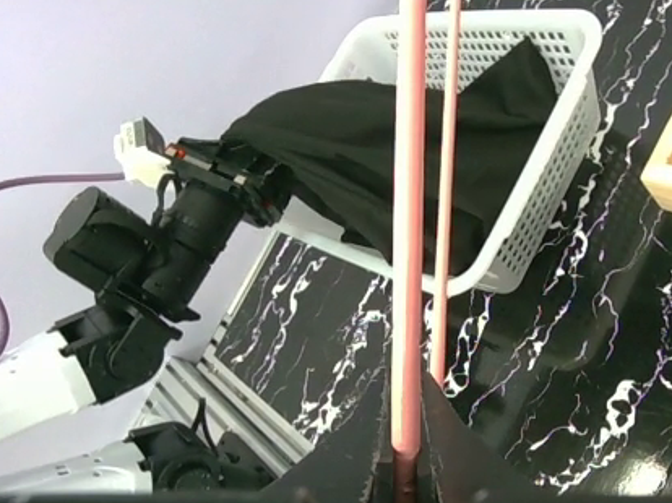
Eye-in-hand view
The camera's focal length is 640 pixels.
Depth of the point at [104, 51] from the viewer?

~0.793 m.

Can you tell how much farther the camera is from the point at [18, 7] than from the point at [495, 445]?

~0.648 m.

What is the distance between the camera and the point at [258, 487]?

~0.078 m.

distance camera the point at [91, 434]

~0.911 m.

Please identify which of the point at [312, 257] and the point at [469, 83] is nearest the camera.

The point at [469, 83].

Estimate the true distance between the point at [91, 434] and the point at [312, 257].

~0.409 m.

Between the point at [258, 487] and the point at [469, 83], what's the distance?

~0.611 m.

For the log: distance between the point at [18, 7] and the point at [495, 445]?

~0.795 m.

